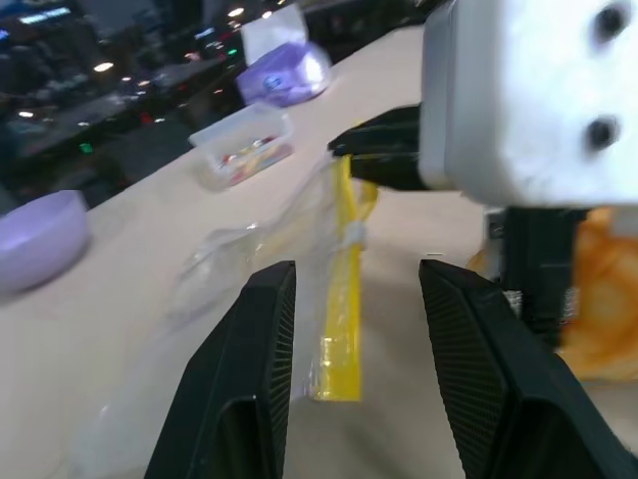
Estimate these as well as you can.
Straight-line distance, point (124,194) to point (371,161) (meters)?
0.487 meters
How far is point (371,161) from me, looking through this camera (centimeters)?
14.7 centimeters
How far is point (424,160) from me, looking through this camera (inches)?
3.1 inches
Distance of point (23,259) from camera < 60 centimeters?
yep
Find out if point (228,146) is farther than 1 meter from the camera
nope
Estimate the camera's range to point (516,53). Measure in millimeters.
61 millimeters
